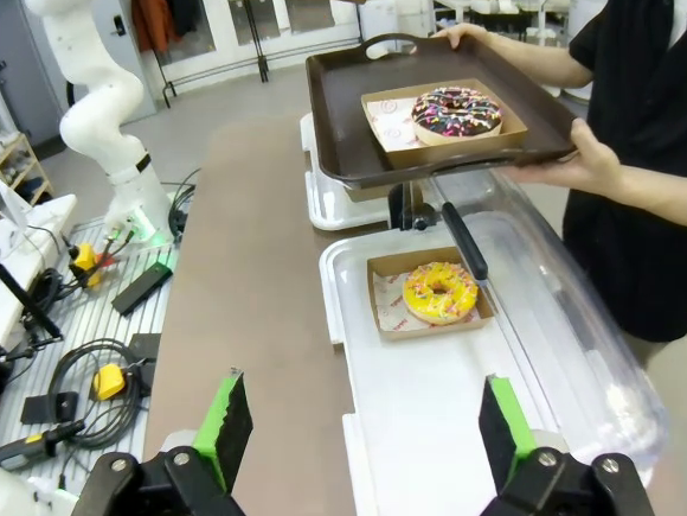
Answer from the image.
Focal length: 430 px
Which lies at the greater depth: the spot at 302,61 or the spot at 187,193? the spot at 302,61
From the camera's point of view, how much farther is the spot at 507,6 than the spot at 669,286? Give it in millimetres. 2015 mm
How far does the spot at 171,428 lie from the point of view of this shot? Give it in millimetres. 475 mm
